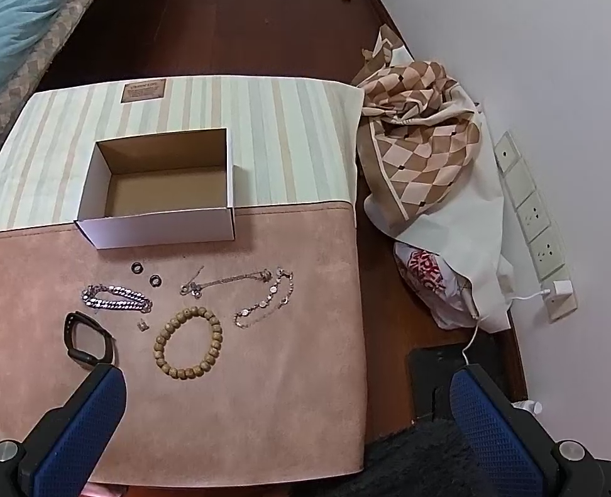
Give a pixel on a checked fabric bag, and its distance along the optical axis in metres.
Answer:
[423, 143], 0.893 metres

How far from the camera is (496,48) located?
788 mm

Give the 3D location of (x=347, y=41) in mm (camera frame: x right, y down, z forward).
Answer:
(182, -849, 1433)

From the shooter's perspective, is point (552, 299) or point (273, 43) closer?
point (552, 299)

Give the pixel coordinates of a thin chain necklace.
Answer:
[231,281]

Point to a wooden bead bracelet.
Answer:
[189, 343]

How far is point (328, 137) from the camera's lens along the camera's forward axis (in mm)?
550

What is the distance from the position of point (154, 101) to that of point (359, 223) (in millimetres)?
615

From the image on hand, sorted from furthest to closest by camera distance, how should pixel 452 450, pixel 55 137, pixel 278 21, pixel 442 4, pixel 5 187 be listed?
1. pixel 278 21
2. pixel 442 4
3. pixel 55 137
4. pixel 5 187
5. pixel 452 450

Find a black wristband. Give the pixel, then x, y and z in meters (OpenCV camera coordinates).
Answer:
(85, 341), at (-0.248, 0.105, 0.380)

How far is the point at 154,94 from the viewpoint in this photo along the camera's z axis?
1.858ft

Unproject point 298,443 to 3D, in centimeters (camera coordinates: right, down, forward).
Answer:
(-0.5, 19.7, 35.9)

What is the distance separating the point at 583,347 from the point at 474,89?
2.331 ft

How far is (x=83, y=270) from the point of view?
1.376 feet

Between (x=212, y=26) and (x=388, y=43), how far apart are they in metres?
0.814

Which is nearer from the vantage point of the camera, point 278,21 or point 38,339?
point 38,339

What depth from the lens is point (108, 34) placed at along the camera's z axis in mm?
1368

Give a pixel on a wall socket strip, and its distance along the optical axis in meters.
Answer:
(537, 219), 0.735 meters

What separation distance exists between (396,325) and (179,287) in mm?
598

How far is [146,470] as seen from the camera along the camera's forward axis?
0.327 m

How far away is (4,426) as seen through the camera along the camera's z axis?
315mm

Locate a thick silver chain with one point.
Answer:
(117, 299)

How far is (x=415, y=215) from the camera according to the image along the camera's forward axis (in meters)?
0.855
